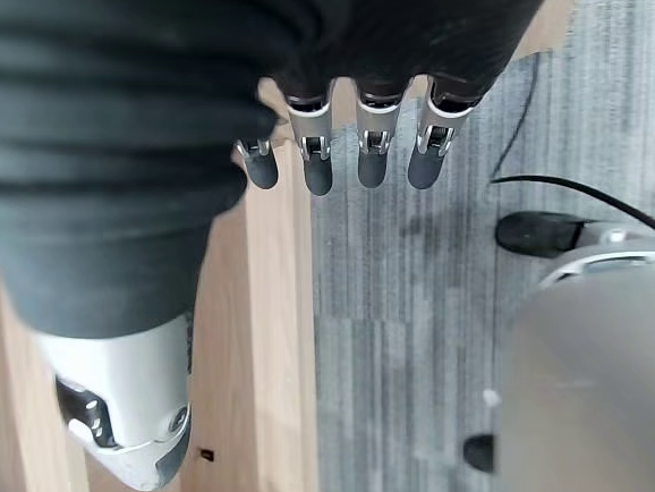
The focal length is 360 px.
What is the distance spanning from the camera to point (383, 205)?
26.39 inches

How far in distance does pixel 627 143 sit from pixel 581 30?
17.3 centimetres

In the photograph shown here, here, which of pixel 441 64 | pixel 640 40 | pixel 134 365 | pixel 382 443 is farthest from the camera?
pixel 382 443

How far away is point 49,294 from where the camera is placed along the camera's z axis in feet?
0.157

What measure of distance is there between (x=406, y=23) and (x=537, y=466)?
4.95 inches

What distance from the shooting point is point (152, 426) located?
6.6cm

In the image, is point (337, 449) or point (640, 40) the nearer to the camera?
point (640, 40)

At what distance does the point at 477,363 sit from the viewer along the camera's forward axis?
612 millimetres

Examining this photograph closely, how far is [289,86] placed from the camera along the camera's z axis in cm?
9.0

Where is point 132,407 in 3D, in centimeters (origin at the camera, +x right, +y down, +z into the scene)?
(-3.5, 2.9, 6.1)

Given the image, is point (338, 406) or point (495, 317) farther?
point (338, 406)

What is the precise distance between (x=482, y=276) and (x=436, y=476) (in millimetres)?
376

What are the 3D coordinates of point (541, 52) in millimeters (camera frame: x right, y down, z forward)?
(314, -284, 561)

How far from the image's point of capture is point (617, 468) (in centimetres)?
9.0

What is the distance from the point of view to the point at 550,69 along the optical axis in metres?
0.558

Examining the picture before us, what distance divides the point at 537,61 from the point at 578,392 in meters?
0.606

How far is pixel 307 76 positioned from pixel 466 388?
2.144 ft

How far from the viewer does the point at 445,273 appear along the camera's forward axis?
62.9cm

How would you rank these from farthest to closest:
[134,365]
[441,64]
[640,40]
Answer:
[640,40] → [441,64] → [134,365]

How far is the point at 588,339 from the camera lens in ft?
0.367

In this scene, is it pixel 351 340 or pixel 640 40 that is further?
pixel 351 340

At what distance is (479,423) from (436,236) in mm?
327

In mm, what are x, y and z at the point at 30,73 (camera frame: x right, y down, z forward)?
(-32, -19, 37)
